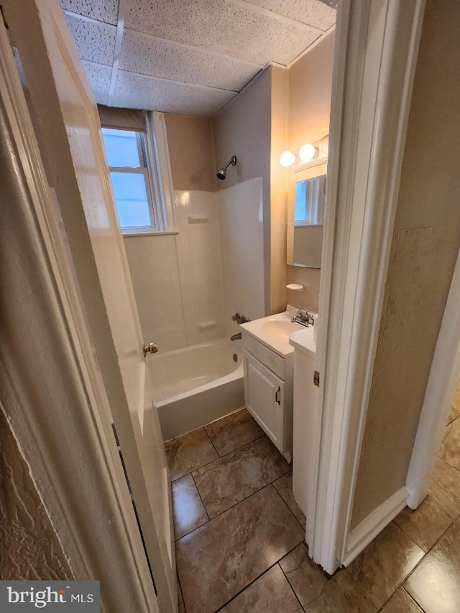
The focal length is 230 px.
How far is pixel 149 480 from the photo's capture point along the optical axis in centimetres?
73

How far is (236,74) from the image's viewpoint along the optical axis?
1.45 meters

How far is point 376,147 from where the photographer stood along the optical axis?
496 millimetres

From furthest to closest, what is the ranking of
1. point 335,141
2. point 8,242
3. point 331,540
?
point 331,540 → point 335,141 → point 8,242

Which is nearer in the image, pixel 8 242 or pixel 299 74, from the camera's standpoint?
pixel 8 242

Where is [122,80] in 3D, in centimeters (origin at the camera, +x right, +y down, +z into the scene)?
(-66, -140, 144)

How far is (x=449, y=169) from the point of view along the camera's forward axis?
0.64 metres

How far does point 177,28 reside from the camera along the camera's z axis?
1093 millimetres

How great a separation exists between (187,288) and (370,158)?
1.97 meters

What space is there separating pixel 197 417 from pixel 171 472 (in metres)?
0.36

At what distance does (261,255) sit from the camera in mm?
1798

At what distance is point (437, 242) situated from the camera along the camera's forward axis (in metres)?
0.71

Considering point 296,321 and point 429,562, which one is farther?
point 296,321

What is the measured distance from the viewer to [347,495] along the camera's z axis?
85cm

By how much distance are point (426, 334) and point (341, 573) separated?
104 centimetres

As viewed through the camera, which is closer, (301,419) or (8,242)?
(8,242)

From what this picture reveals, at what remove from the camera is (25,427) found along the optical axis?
28 cm

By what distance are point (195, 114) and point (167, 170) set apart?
0.50m

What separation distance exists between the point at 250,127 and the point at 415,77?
4.57ft

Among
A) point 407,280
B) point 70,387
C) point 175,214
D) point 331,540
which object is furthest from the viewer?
point 175,214

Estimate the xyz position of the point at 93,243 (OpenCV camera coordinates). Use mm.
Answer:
(-266, -123, 457)

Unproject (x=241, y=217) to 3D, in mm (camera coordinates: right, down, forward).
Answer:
(98, -733, 1930)

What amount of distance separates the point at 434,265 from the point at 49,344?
3.30ft
